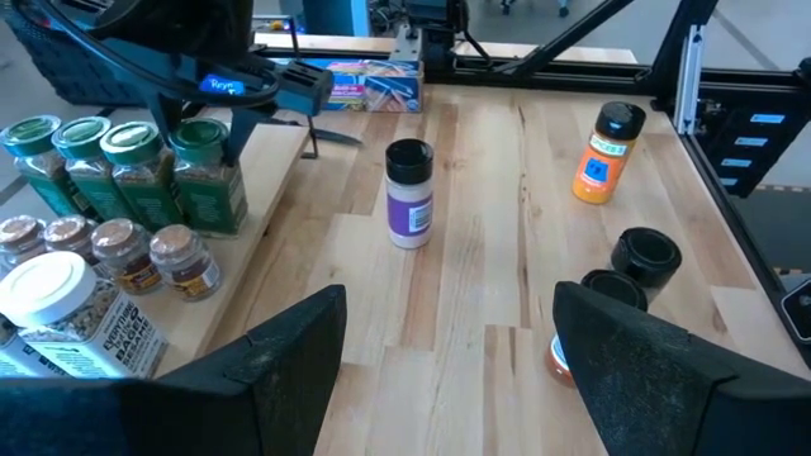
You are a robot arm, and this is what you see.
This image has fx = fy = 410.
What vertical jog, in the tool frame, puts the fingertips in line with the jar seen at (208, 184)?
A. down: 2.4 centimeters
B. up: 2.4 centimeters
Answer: A
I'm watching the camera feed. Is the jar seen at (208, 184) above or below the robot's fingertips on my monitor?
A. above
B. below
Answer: A
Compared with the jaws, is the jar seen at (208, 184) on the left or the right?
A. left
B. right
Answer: A
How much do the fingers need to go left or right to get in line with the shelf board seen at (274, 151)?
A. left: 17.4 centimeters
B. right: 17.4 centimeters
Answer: A
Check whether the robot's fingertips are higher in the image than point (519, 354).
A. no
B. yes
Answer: B
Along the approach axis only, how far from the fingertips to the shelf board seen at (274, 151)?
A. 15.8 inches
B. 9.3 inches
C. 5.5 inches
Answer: A
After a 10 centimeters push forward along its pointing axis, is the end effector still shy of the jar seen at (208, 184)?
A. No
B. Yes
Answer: B
